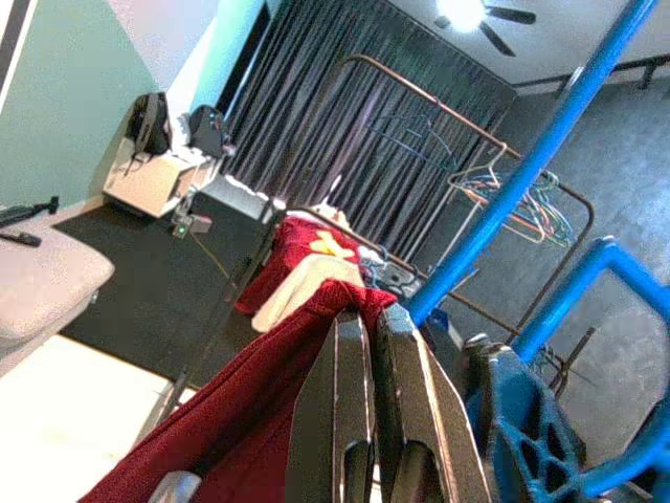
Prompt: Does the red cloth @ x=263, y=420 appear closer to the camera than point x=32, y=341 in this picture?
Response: yes

